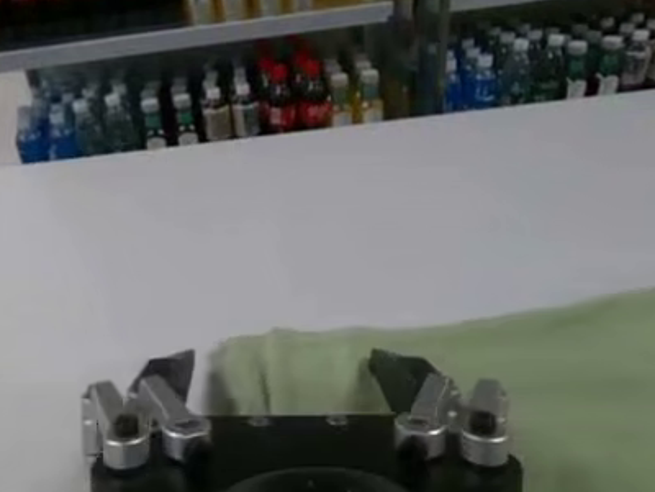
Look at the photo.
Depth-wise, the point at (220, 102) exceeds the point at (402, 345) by 96 cm.
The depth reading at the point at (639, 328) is 26 cm.
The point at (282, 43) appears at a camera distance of 133 cm.
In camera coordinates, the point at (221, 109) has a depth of 121 cm.
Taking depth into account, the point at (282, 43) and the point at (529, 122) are 103 cm apart.
